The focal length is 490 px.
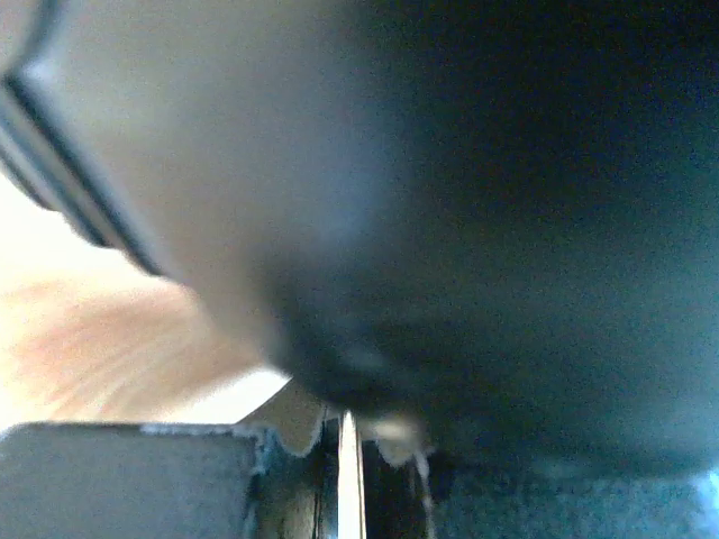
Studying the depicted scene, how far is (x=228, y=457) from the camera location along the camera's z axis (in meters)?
0.032

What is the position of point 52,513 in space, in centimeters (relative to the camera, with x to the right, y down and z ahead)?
(-1.9, 1.5, 3.0)

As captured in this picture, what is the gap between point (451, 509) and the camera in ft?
0.101

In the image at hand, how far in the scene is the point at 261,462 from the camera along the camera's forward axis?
1.26 inches

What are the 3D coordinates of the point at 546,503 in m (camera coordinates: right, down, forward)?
(0.012, 0.015, 0.031)

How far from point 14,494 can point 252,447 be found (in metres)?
0.015

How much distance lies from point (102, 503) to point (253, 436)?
10 millimetres

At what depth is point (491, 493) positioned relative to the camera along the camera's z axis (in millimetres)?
31

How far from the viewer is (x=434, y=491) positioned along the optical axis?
1.34 inches

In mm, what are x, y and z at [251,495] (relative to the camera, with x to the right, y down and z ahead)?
(-7, 14, 31)

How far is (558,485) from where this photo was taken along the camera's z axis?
0.032m

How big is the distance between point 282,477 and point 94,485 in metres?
0.012

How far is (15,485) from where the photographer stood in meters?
0.031

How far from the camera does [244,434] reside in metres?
0.034

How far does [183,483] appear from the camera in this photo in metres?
0.031
